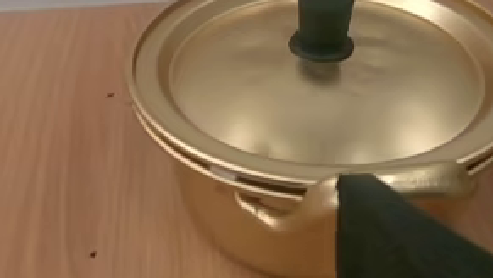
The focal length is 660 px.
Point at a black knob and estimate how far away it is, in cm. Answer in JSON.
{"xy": [321, 19], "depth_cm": 26.9}
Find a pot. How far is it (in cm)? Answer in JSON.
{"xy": [256, 90], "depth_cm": 26.5}
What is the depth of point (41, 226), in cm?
30.7
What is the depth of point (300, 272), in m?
0.264
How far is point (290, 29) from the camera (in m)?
0.302
